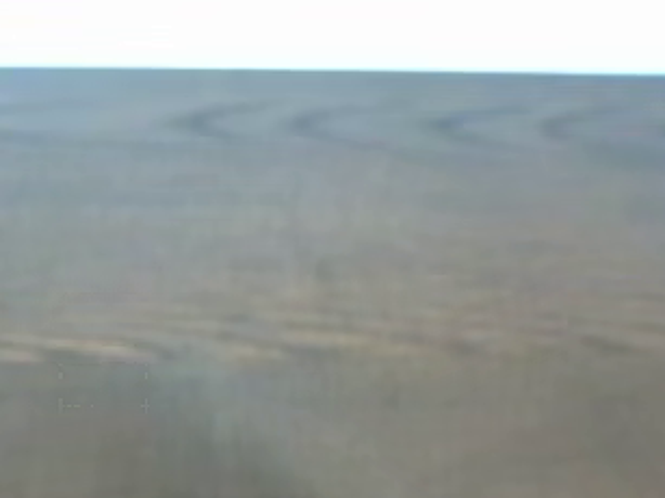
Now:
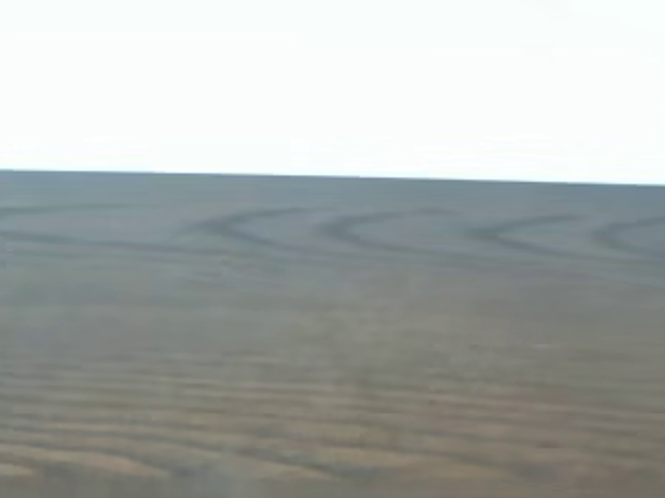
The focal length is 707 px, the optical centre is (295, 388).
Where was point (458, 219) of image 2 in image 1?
[418, 109]
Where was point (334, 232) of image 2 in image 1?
[300, 125]
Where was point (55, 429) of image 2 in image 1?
[54, 320]
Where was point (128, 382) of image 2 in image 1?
[115, 275]
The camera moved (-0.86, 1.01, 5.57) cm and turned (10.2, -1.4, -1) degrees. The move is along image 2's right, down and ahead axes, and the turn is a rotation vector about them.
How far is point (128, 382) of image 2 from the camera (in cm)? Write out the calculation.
Match in image 1: (115, 275)
Lens distortion: small
Corrected for the turn = (115, 275) rotated by (-10.2, 1.4, 1) degrees = (136, 399)
Parallax in y = 399 - 382 = 17 px
Pixels from centre = 399 - 388 = 11 px
Depth = (focal length * move down - pixels from centre * move ahead) / parallax = (707 * 1.01 - 11 * 5.57) / 17 = (714.07 - 61.27) / 17 = 652.8 / 17 = 38.4 cm
